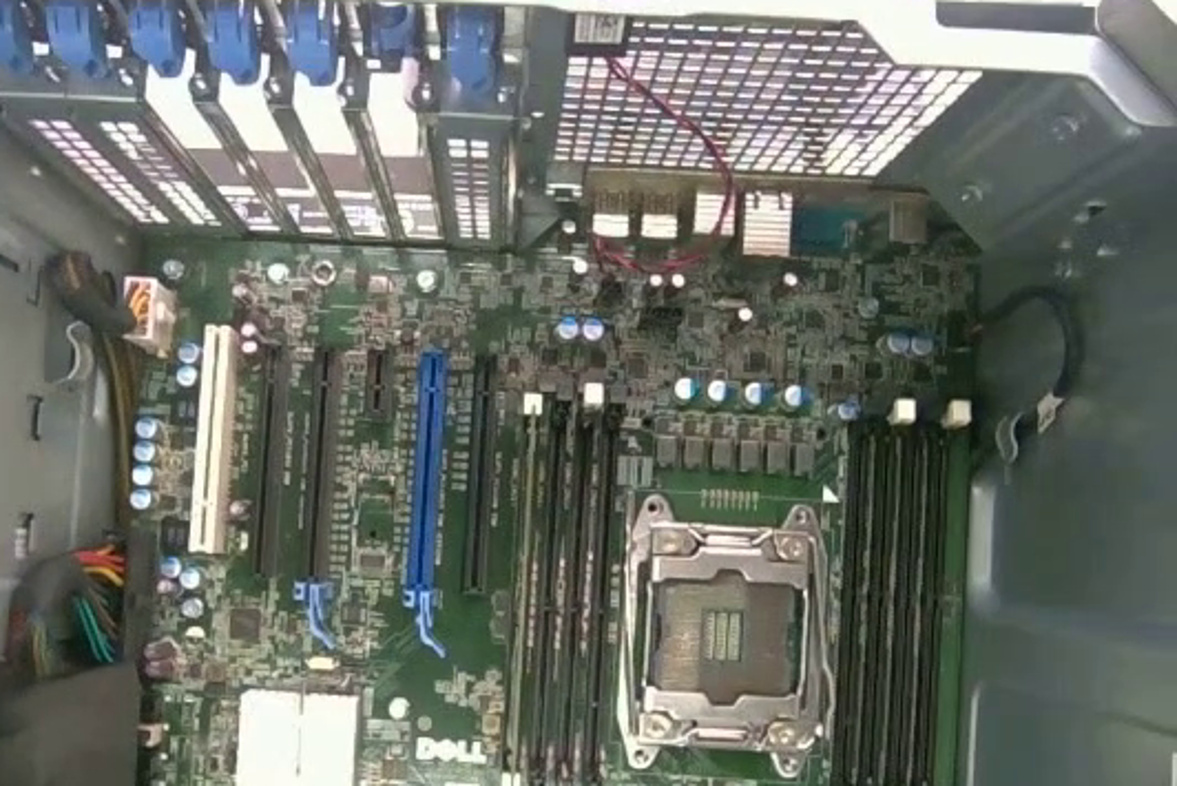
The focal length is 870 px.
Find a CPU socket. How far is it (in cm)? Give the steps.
Position in the image: (726, 669)
Endpoints: (721, 747), (734, 526)
Apparent size = √((734 − 721)² + (747 − 526)²) = 221 px
True size ≈ 8.3 cm
Depth = focal length × true size ÷ apparent size = 870 × 8.3 ÷ 221 = 32.7 cm
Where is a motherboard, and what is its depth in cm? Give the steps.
Position in the image: (565, 530)
Endpoints: (156, 580), (959, 608)
Apparent size = √((959 − 156)² + (608 − 580)²) = 803 px
True size ≈ 30.4 cm
Depth = focal length × true size ÷ apparent size = 870 × 30.4 ÷ 803 = 32.9 cm
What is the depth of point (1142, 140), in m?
0.21
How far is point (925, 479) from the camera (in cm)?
32.8
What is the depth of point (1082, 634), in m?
0.27
